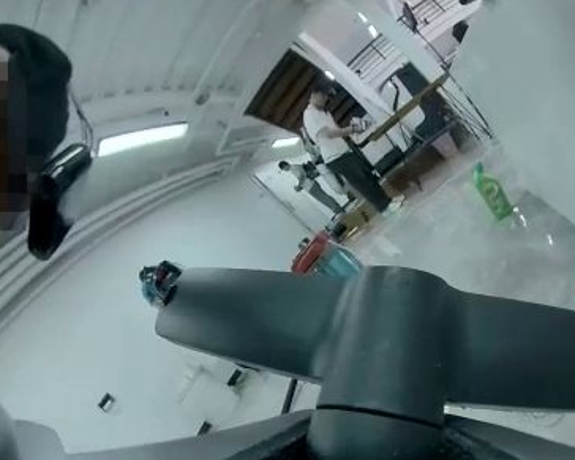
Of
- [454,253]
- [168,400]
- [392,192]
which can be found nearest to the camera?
[454,253]

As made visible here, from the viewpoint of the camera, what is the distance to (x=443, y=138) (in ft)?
8.770

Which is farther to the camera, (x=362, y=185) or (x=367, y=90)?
(x=367, y=90)

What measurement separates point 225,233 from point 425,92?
3.594 meters

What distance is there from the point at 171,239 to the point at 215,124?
200.3 centimetres

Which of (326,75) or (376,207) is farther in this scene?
(326,75)

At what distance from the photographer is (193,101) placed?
3412mm

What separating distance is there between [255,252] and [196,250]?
1.039 meters

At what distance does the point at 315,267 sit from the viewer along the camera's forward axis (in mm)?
1168

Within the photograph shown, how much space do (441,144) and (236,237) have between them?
11.650 ft

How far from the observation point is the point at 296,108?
463.7cm

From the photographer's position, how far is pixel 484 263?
0.608 m

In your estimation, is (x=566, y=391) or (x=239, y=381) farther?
(x=239, y=381)

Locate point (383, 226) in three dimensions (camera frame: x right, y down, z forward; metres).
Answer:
(0.985, -0.062, 2.419)

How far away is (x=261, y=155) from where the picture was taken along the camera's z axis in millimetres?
6454

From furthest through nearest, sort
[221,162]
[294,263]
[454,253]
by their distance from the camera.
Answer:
[221,162]
[294,263]
[454,253]

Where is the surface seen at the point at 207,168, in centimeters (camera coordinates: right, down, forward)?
(-143.7, -110.8, 459.6)

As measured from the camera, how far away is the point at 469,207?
40.63 inches

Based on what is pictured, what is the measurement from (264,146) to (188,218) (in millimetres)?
2932

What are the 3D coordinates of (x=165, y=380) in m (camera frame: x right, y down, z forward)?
(-1.485, 1.528, 2.398)

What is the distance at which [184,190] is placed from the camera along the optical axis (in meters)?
4.415

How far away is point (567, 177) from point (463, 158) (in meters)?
2.122

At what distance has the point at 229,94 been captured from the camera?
3.830 metres
